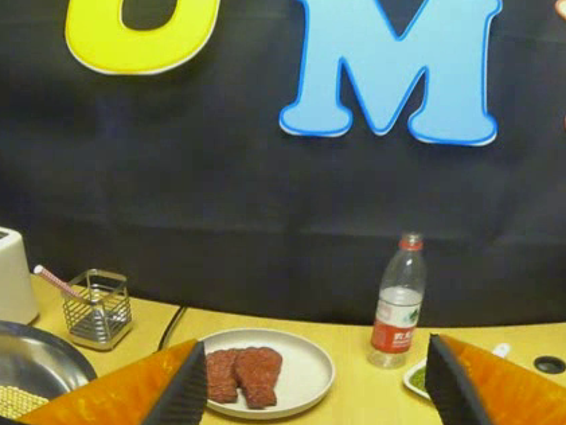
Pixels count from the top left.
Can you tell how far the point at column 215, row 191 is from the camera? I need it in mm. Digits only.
687
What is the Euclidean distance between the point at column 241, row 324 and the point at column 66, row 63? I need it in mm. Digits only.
573
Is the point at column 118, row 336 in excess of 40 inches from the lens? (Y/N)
N
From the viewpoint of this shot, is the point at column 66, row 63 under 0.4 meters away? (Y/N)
N
